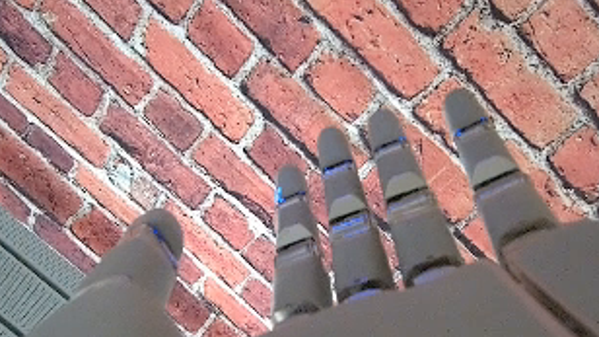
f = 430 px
**Pick the farther one: the point at x=14, y=271 or the point at x=230, y=230.**
The point at x=14, y=271

**Measure how far the point at x=411, y=41 and the point at x=230, y=230 are from each other.**
369 millimeters

**What's the spatial distance between the point at x=14, y=271 and the point at x=142, y=0?**
1284 millimeters

**What's the distance to the point at x=53, y=90 from the camera position?**
663 millimeters

**what is distance of the point at x=142, y=0 to the camera**
580 millimeters

**Checking: how far is the point at x=411, y=41 from my camera right now?**
528 millimeters

